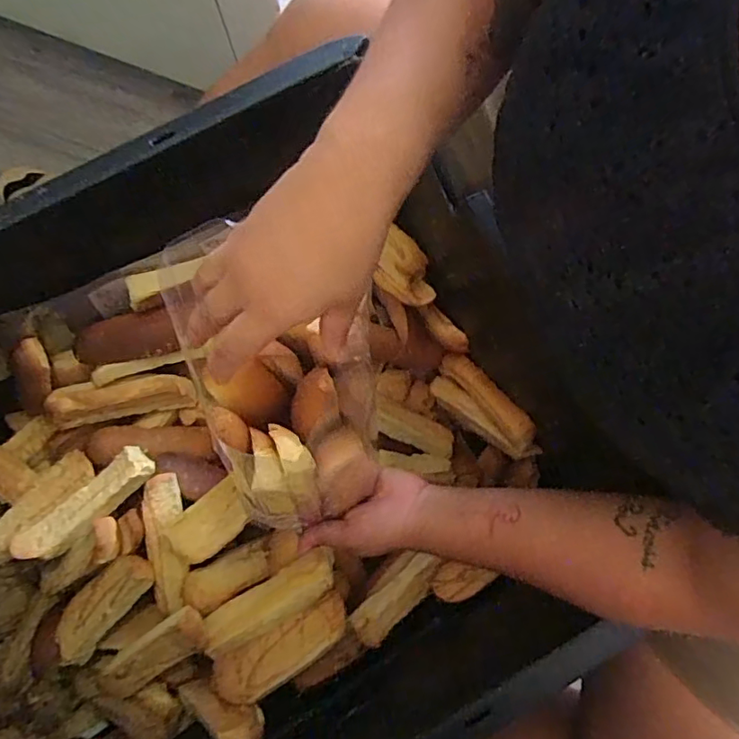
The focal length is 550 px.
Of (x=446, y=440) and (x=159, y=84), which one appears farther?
(x=159, y=84)

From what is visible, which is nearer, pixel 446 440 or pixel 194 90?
pixel 446 440

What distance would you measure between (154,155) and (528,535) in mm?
383

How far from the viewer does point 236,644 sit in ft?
1.612

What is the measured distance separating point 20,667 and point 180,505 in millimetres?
375

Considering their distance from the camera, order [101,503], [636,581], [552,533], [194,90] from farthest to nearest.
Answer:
[194,90] > [101,503] > [552,533] > [636,581]

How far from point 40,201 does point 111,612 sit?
35.8cm

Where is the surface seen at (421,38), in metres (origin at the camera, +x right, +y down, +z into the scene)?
(0.026, -0.165, 0.275)

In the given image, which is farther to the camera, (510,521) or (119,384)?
(119,384)

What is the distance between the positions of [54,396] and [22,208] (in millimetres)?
205

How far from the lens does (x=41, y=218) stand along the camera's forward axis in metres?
0.421

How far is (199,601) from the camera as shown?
0.509m

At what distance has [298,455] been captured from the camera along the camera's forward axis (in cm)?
32.7

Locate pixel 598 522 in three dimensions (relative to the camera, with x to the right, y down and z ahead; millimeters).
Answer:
(141, 95, 341)

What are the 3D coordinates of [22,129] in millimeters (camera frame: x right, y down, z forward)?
(-510, -353, 815)

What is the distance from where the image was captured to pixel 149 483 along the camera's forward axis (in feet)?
1.658

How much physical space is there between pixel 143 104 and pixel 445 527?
2.452 feet

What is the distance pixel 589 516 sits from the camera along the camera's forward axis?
347 mm

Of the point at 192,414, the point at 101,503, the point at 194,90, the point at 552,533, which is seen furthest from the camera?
the point at 194,90

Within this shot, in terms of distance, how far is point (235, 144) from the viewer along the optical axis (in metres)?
0.444

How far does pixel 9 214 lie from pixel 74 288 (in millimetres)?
98

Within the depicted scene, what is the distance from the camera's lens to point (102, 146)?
815 mm

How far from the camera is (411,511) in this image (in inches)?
16.59
